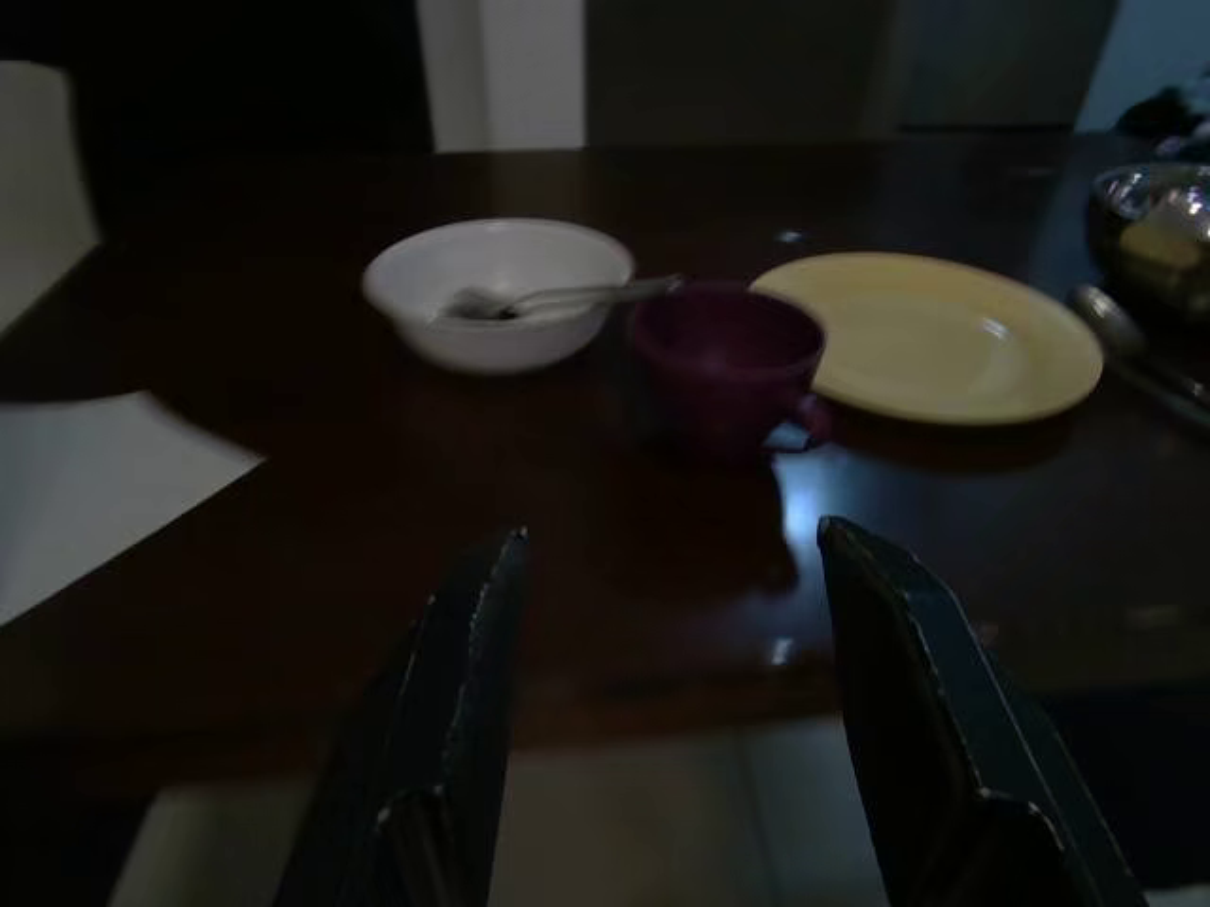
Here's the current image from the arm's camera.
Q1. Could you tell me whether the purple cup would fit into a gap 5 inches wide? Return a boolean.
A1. True

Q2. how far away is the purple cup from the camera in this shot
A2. Looks like 15.8 inches.

